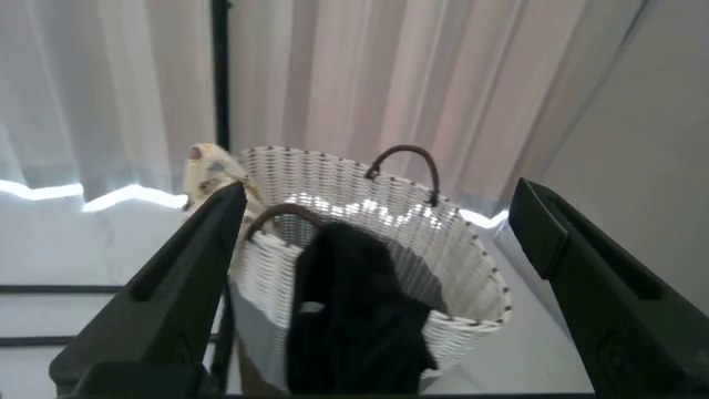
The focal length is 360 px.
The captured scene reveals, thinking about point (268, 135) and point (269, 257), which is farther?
point (268, 135)

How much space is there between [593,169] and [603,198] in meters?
0.101

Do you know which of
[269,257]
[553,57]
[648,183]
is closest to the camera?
[269,257]

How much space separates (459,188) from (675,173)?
61.4 centimetres

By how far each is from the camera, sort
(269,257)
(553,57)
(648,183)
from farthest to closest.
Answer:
1. (553,57)
2. (648,183)
3. (269,257)

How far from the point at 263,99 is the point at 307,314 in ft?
2.686

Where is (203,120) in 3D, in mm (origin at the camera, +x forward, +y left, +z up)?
(1110, 462, 247)

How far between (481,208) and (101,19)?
4.438 ft

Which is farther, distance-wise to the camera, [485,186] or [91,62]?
[485,186]

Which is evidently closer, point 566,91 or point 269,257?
point 269,257

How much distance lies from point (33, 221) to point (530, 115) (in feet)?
4.998

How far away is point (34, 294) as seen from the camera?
2.680 feet

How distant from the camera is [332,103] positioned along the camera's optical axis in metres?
1.116

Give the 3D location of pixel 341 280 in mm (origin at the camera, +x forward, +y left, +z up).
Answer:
(389, 11, -88)

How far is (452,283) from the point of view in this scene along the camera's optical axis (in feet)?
1.968

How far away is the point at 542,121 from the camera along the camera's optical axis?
117.7 cm

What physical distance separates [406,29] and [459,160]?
471 millimetres

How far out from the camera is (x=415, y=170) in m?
1.261

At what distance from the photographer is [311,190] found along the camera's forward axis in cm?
74.3

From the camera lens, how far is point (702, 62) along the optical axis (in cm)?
82.5

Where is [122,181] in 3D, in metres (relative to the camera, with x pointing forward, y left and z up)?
(1.165, 0.753, 0.061)

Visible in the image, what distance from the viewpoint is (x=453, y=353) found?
43.9 cm

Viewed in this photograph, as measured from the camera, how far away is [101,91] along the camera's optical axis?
1.014 m
